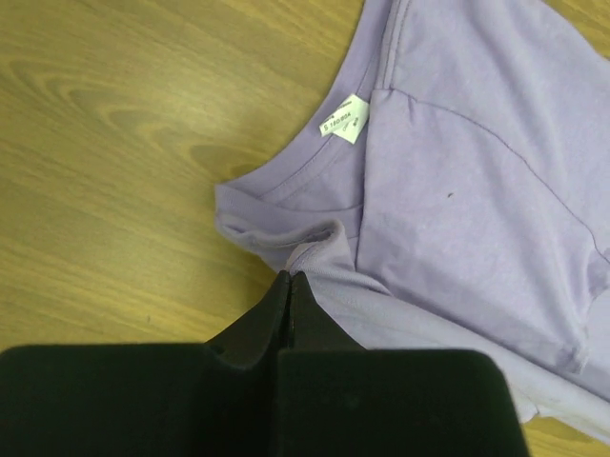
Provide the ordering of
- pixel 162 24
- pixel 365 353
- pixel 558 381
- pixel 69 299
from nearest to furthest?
pixel 365 353 → pixel 162 24 → pixel 69 299 → pixel 558 381

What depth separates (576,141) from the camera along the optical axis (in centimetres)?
25.0

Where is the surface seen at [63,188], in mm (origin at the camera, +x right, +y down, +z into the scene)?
(-135, -24, 205)

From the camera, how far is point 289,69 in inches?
8.29

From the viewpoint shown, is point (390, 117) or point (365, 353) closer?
point (365, 353)

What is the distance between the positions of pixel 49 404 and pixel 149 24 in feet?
0.702

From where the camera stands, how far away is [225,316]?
0.237 metres

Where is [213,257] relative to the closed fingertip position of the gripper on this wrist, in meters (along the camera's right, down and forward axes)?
(-0.051, -0.004, 0.078)

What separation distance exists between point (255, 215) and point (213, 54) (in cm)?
9.1

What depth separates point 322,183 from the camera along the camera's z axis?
225mm

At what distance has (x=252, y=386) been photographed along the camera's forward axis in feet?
0.151

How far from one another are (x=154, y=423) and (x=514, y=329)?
0.969 feet

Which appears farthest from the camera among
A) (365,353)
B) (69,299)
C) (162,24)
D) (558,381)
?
(558,381)

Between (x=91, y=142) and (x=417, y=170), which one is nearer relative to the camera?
(x=91, y=142)

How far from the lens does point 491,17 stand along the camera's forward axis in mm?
219

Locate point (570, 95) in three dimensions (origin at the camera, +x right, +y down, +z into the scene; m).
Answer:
(0.172, -0.090, 0.241)

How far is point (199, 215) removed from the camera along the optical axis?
0.220m

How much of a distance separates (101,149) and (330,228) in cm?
13.3

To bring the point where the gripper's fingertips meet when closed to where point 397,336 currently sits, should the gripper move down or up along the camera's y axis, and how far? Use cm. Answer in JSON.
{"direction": "down", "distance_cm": 4.8}

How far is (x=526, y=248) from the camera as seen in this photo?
0.835 ft

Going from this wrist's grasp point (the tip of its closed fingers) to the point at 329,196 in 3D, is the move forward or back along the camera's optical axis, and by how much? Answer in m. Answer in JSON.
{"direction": "forward", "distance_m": 0.078}

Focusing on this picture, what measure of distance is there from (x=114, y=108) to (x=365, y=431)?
21.9 centimetres

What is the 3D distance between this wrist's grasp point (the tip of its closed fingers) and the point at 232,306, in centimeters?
10.1

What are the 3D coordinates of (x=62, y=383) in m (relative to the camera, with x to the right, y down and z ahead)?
(-0.021, 0.013, 0.032)

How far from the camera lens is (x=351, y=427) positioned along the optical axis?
0.097 ft

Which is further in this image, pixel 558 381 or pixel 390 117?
pixel 558 381
